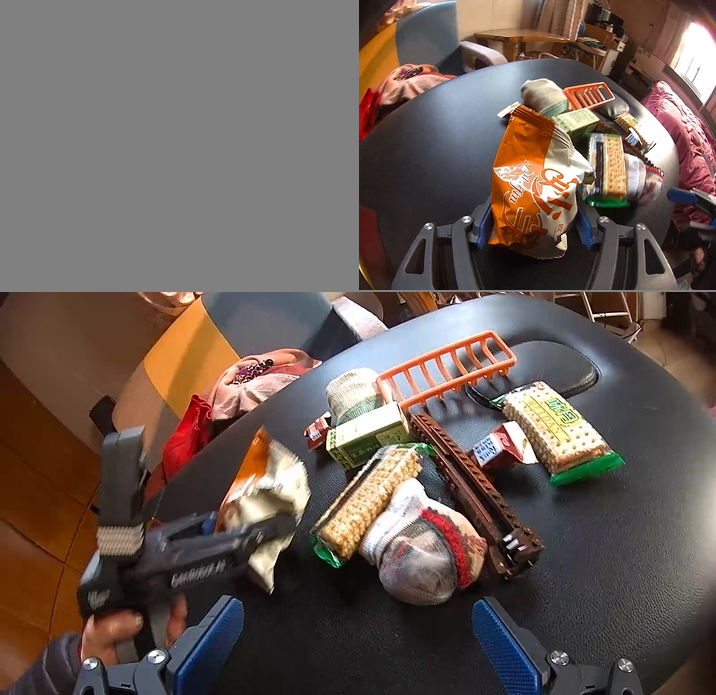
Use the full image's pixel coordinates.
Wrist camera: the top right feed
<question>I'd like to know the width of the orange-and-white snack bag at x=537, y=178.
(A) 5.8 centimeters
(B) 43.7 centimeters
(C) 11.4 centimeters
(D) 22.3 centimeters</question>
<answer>A</answer>
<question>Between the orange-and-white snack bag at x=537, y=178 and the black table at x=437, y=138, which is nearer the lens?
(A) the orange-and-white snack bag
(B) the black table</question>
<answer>A</answer>
